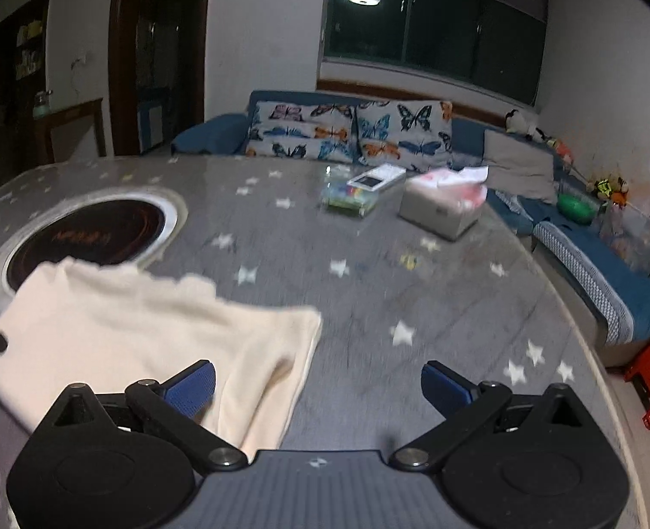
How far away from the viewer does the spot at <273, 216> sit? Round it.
38cm
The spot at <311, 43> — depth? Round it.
173cm
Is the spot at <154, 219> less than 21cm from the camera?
Nope
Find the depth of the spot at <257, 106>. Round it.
179cm
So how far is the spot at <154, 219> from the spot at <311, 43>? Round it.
195cm
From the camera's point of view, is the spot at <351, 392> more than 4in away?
Yep
